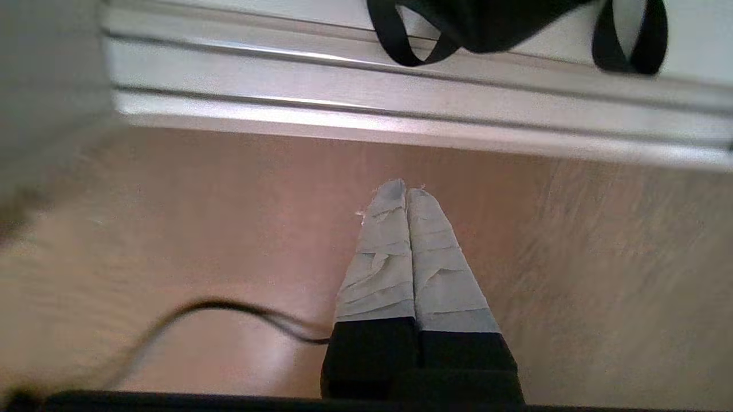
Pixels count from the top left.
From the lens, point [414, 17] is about 33.5 cm away.
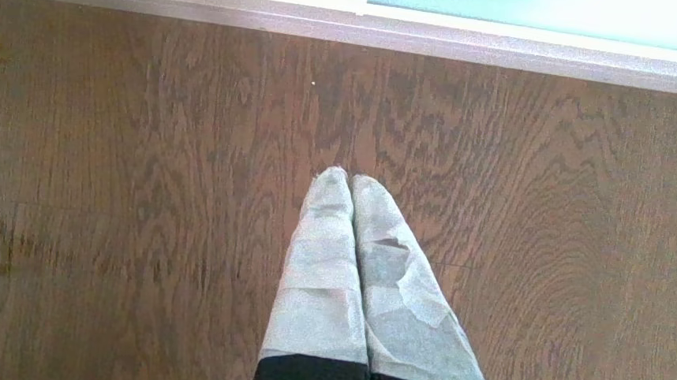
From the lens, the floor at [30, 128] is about 51.2 cm away.
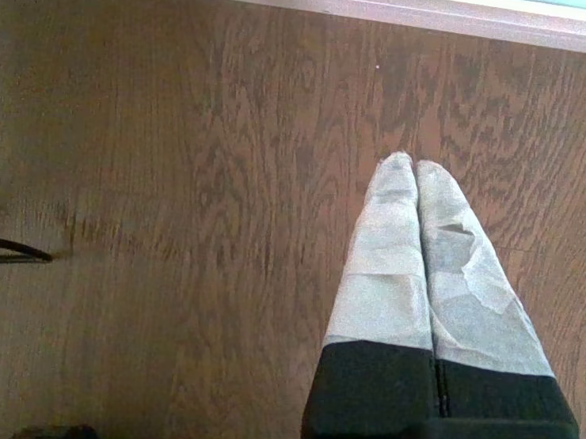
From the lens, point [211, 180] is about 54.9 cm away.
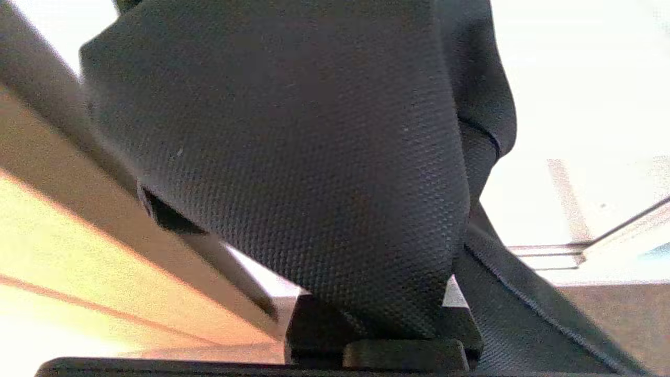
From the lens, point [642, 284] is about 97.8 cm away.
